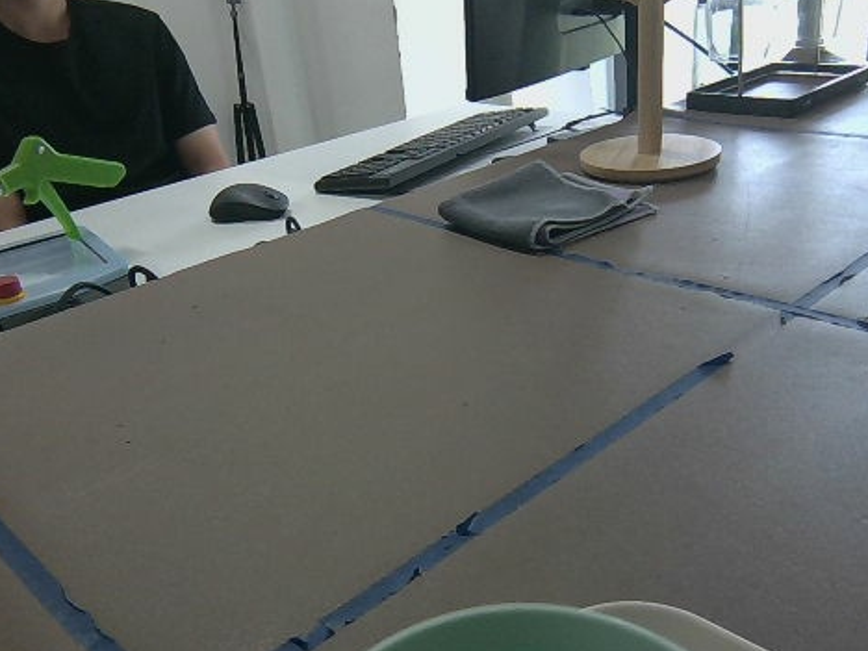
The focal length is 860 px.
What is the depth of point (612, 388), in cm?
43.6
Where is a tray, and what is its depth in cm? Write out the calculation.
Position in the image: (779, 89)
Opposite edges: (694, 89), (854, 89)
Apparent span = 854 - 694 = 160 px
Actual span ≈ 18.1 cm
Depth = focal length × actual span / apparent span = 860 × 18.1 / 160 = 97.3 cm
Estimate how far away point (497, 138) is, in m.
1.329
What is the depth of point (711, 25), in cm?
109.1
